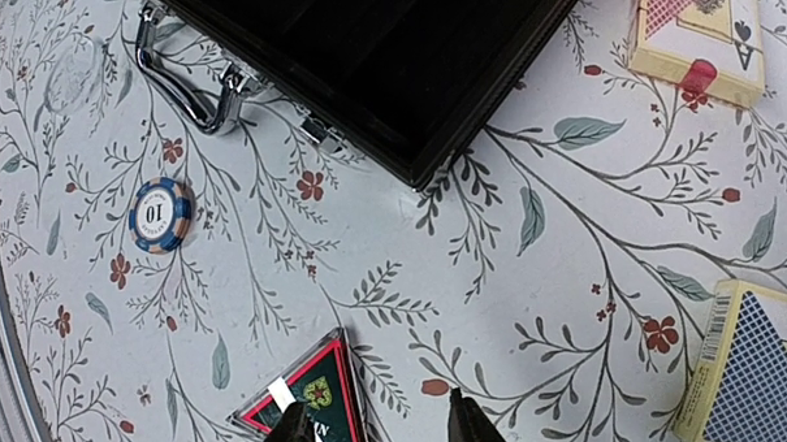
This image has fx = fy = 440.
### The gripper should point straight at the red-backed deck @ [691, 7]. How far must it move in each in-plane direction? (Unit: cm)
Right: 14.1 centimeters / up: 9.8 centimeters.

### Robot self-check: advance 20 centimeters in gripper direction; still short of the loose chip? Write 1 for yes and 0 for no.
0

### Which direction and how far sideways to align the fingertips with the blue-backed deck @ [743, 372]? (Unit: cm)
Right: 13.5 centimeters.

### For alignment with the loose chip, is a rightward move of the end effector required? Write 1 for yes and 0 for no.
0

